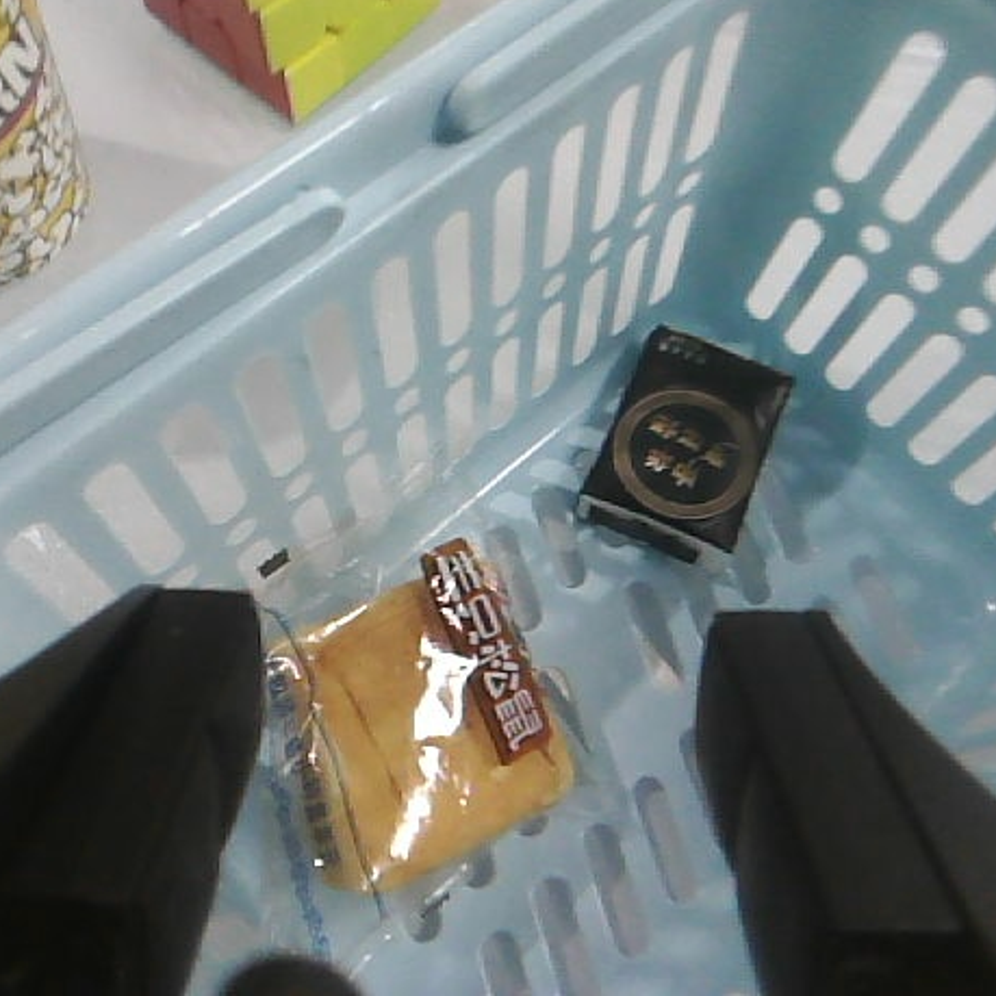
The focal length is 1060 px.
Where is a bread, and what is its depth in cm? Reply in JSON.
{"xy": [398, 730], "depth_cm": 28.7}
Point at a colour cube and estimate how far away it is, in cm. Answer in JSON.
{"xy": [291, 24], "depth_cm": 40.0}
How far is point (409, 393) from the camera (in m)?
0.30
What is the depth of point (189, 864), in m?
0.09
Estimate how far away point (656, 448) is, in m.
0.36
